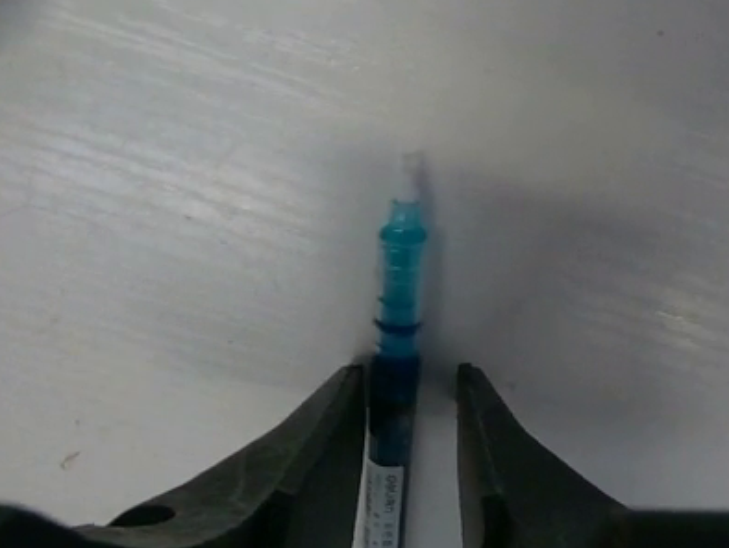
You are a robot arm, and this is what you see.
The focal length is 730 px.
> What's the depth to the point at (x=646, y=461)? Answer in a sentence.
The picture puts the point at (x=646, y=461) at a depth of 149 millimeters.
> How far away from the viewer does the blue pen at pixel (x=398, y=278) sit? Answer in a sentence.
The picture puts the blue pen at pixel (x=398, y=278) at a depth of 131 millimeters.
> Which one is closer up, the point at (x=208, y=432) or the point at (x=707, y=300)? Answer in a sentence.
Comparing the point at (x=208, y=432) and the point at (x=707, y=300), the smaller distance from the camera belongs to the point at (x=707, y=300).
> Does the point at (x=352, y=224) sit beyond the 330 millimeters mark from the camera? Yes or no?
No.
